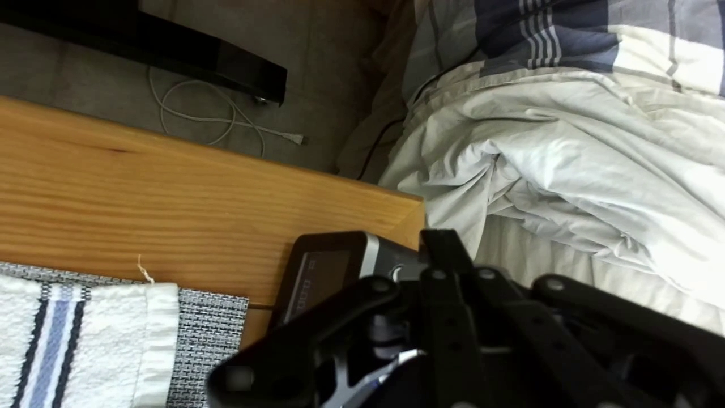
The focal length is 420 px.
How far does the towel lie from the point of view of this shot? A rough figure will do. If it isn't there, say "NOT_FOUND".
I'd estimate 18 cm.
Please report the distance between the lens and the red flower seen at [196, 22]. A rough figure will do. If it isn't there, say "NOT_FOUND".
NOT_FOUND
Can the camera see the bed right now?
Yep
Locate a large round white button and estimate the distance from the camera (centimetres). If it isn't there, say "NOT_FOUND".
NOT_FOUND
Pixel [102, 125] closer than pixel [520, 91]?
Yep
